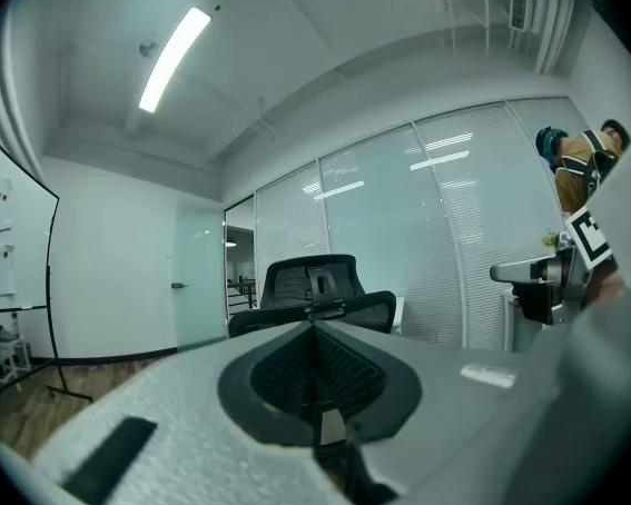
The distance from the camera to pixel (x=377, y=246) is 142 centimeters.
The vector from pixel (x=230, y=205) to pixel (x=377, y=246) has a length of 241 centimeters.
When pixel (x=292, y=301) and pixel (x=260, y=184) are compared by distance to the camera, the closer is pixel (x=292, y=301).
